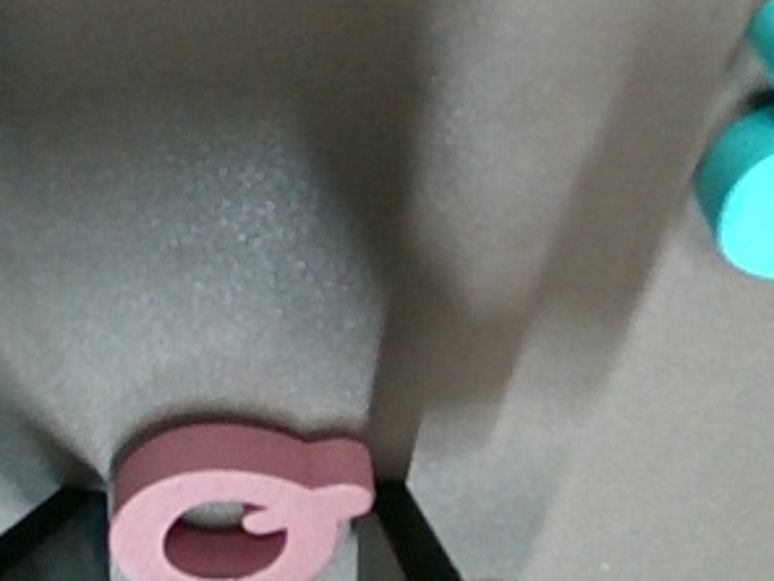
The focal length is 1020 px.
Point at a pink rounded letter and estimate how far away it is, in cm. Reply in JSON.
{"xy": [296, 488], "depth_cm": 13.8}
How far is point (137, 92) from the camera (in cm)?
10.9
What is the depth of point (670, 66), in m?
0.111
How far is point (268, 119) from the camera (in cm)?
11.2
